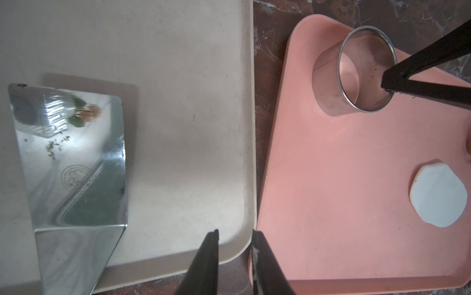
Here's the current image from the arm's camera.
How big is the sideways gap from the hand to the steel scraper blade @ (71,158), and which way? Answer: Roughly 0.118 meters left for the steel scraper blade @ (71,158).
Quick one: fingertip distance to the pink tray @ (331,204)? Answer: Estimated at 0.148 meters.
How far do I need to slide sideways to line up with the beige tray @ (178,127)? Answer: 0.048 meters left, approximately.
Self-check: in my camera frame, up or down to aim at the steel scraper blade @ (71,158)? Answer: Shift up, then it points at the steel scraper blade @ (71,158).
What's the approach distance from the fingertips to the beige tray @ (178,127)? Answer: Roughly 0.074 meters ahead of the tips.
If we only count the gripper's forward direction, how far is the steel scraper blade @ (71,158) from the fingertips? Answer: 0.041 meters or so.
